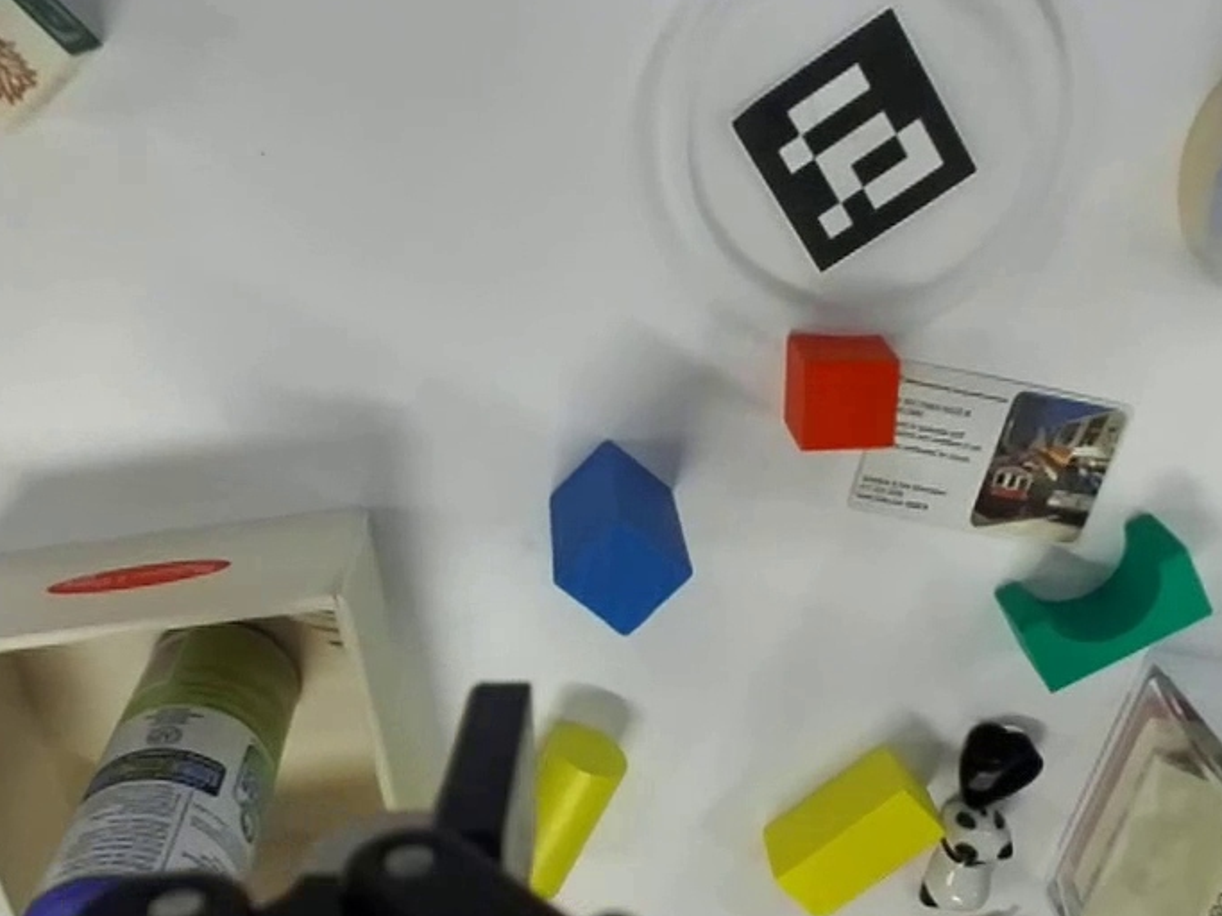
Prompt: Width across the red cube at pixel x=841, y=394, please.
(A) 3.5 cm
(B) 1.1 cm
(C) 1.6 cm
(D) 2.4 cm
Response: (A) 3.5 cm

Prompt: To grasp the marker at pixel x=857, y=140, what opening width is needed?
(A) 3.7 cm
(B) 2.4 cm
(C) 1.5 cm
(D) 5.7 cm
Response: (D) 5.7 cm

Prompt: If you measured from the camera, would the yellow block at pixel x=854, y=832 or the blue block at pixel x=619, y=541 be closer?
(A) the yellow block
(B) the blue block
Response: (B) the blue block

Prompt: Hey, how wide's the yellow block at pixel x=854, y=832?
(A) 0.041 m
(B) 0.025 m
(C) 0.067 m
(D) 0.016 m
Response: (A) 0.041 m

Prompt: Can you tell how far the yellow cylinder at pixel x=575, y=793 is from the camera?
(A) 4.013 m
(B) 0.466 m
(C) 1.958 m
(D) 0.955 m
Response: (B) 0.466 m

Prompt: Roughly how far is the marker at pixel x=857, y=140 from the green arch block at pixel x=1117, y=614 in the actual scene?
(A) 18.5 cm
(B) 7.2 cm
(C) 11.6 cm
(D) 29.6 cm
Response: (A) 18.5 cm

